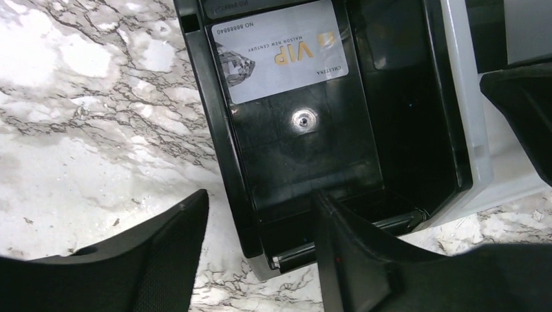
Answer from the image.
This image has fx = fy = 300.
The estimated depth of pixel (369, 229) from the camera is 0.091 metres.
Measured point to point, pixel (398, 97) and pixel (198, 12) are 0.122 metres apart.
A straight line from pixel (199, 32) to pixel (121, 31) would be 0.100 metres long.
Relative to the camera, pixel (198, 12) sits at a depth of 0.126 metres.
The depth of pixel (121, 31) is 0.193 metres.
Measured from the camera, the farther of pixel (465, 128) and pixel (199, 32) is pixel (465, 128).
